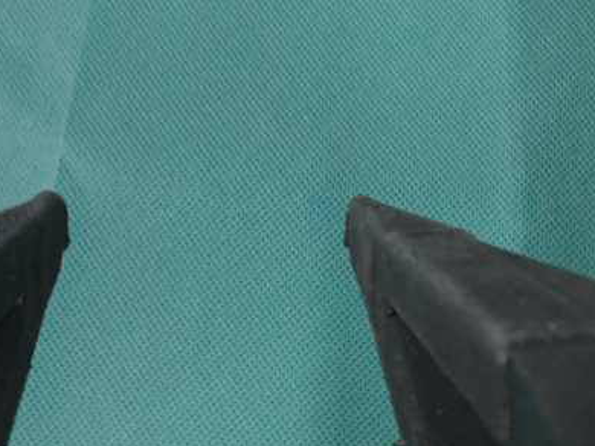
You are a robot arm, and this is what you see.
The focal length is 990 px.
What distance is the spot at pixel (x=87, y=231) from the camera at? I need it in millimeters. 242
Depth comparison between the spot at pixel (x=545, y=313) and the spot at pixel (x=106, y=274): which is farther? spot at pixel (x=106, y=274)
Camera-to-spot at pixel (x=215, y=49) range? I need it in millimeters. 254
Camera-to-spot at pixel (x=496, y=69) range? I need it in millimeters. 259
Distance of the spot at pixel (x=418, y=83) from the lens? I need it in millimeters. 256
